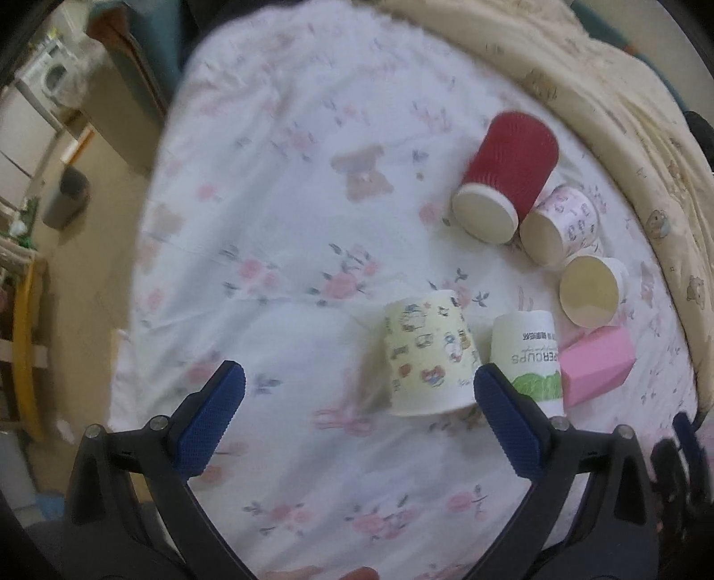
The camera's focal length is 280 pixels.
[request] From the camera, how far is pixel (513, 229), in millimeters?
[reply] Pixel (513, 229) sits about 191 millimeters away.
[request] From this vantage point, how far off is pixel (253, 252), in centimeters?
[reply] About 21 centimeters from the camera.
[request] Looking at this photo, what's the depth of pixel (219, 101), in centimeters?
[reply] Around 24 centimeters.
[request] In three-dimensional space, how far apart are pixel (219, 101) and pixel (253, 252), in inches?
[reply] Estimated: 8 inches.
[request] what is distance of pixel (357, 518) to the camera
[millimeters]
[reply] The camera is 159 millimeters from pixel (357, 518).
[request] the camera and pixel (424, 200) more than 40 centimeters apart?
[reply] Nope
